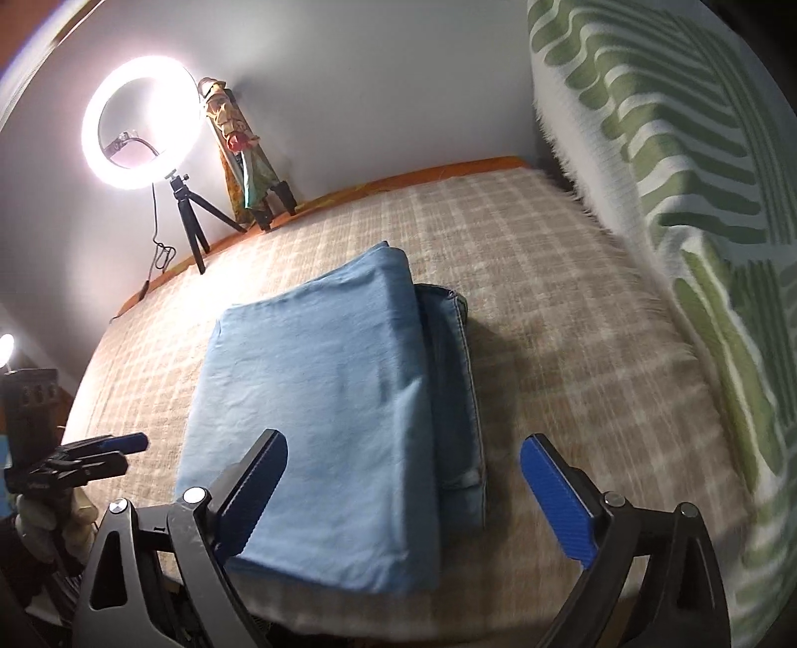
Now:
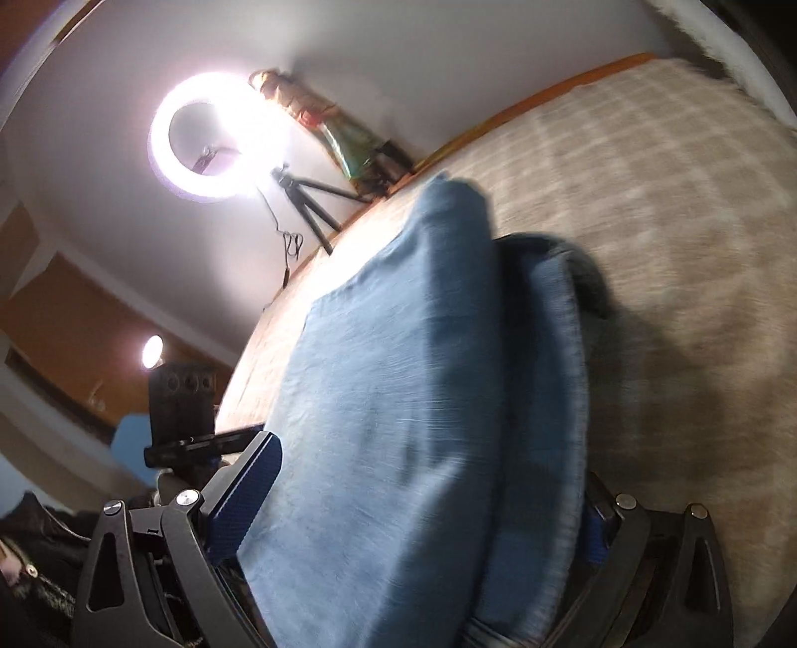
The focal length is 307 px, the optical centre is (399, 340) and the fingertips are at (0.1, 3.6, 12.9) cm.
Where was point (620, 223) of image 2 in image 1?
[468, 282]
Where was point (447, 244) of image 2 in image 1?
[398, 283]
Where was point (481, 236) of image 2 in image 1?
[411, 282]
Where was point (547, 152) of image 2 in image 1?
[421, 227]
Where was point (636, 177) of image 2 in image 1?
[481, 256]
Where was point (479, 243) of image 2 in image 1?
[411, 285]
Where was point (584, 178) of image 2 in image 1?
[447, 251]
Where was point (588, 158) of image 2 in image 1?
[450, 237]
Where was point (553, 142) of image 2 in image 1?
[427, 220]
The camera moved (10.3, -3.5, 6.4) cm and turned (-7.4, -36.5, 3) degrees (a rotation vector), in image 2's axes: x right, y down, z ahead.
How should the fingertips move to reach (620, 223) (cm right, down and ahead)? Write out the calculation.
In image 1: (468, 282)
Lens distortion: too large to triangulate
Depth by eye ≈ 12.2 cm
Right of the camera ≈ 11.8 cm
Down from the camera ≈ -6.2 cm
From the fingertips = (right, down, depth) − fingertips = (11.8, -6.2, 12.2) − (0.1, 3.6, 12.9) = (11.7, -9.8, -0.7) cm
Would the fingertips close on that exact spot? no
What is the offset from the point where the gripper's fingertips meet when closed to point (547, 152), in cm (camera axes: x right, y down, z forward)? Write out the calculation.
In image 1: (421, 227)
Lens distortion: too large to triangulate
Depth by eye ≈ 20.3 cm
Right of the camera ≈ 12.6 cm
Down from the camera ≈ -16.1 cm
From the fingertips = (right, down, depth) − fingertips = (12.6, -16.1, 20.3) − (0.1, 3.6, 12.9) = (12.5, -19.7, 7.4) cm
Would the fingertips close on that exact spot? no
